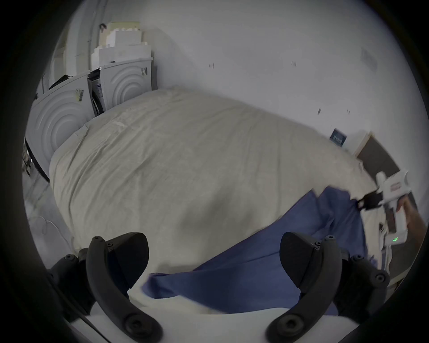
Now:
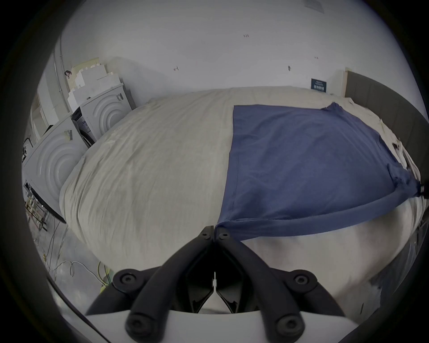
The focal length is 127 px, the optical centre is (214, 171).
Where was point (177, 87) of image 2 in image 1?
[205, 84]
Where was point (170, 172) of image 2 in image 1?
[182, 211]
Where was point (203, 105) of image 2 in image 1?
[228, 125]
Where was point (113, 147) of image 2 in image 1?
[121, 134]
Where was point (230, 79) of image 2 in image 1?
[260, 99]
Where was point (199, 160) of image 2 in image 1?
[214, 208]
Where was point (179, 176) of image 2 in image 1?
[191, 220]
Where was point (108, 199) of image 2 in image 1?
[109, 210]
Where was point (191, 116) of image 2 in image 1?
[213, 136]
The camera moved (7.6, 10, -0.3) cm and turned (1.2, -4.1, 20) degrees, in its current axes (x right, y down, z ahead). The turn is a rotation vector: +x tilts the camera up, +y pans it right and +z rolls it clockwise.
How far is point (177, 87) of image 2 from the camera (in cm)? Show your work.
Match in image 1: (205, 84)
Lens distortion: too large to triangulate
Depth by eye ≈ 99.0 cm
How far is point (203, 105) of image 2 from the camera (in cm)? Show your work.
Match in image 1: (228, 125)
Lens distortion: too large to triangulate
Depth by eye ≈ 53.5 cm
